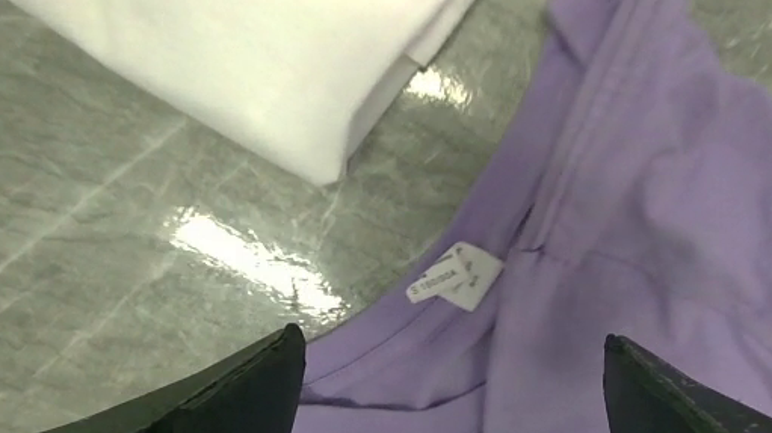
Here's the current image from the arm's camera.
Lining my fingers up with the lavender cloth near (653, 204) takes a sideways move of 8 centimetres right.
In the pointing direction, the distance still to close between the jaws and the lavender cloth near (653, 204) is 9 centimetres.
